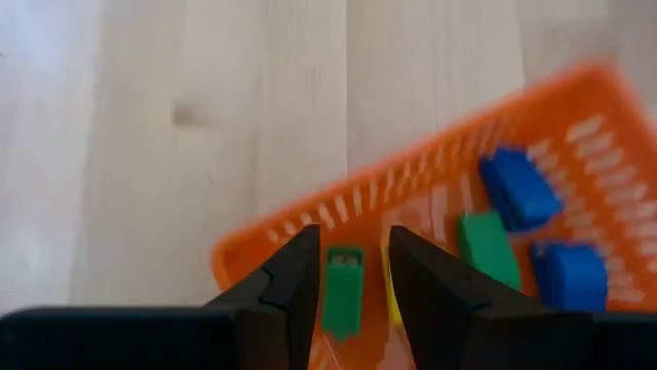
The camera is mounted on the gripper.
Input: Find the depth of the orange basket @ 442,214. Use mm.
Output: 165 mm
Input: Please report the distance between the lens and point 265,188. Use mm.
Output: 172 mm
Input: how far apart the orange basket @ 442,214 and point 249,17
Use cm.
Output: 15.1 cm
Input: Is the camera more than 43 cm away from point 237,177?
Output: Nope
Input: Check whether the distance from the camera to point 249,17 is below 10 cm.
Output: Nope
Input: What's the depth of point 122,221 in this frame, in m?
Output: 0.172 m
